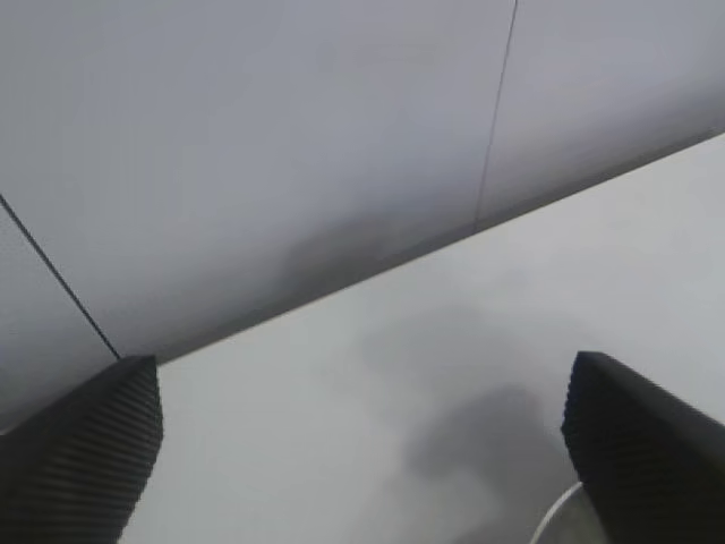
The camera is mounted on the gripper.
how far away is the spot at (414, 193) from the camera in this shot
0.574 m
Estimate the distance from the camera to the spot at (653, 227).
0.557 m
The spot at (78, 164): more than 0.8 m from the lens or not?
Nope
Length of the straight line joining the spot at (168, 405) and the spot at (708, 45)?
0.641 m
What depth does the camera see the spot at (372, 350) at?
0.476 m
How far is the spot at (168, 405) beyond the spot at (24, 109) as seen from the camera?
0.092 m
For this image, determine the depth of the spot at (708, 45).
0.629 m
